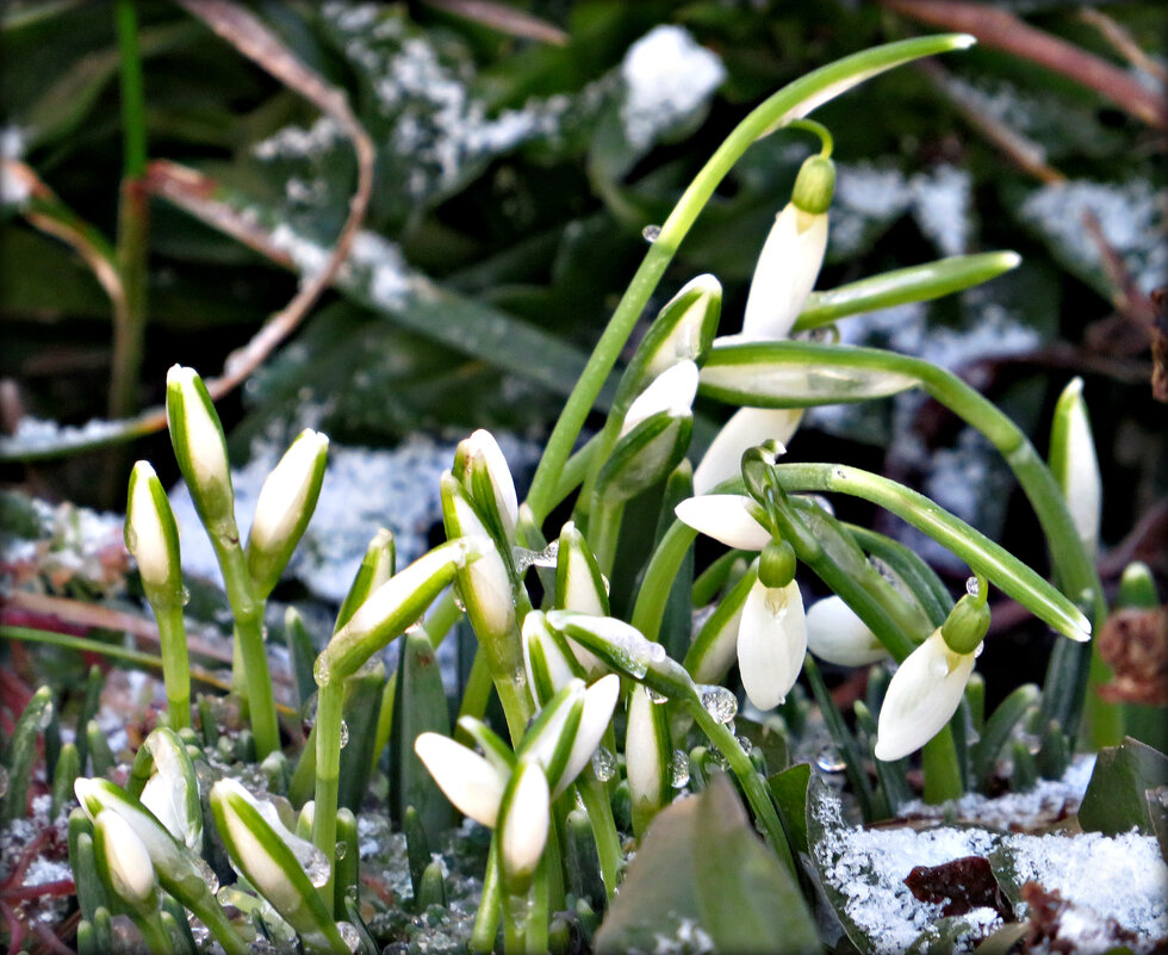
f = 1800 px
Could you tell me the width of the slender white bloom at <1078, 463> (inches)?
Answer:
approx. 0.3 inches
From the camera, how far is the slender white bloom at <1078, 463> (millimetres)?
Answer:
approx. 287 millimetres
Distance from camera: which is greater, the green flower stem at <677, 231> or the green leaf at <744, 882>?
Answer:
the green flower stem
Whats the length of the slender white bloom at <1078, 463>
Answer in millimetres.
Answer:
approx. 27 millimetres
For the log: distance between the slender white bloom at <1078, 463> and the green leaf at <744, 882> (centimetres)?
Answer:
approx. 11.4 centimetres
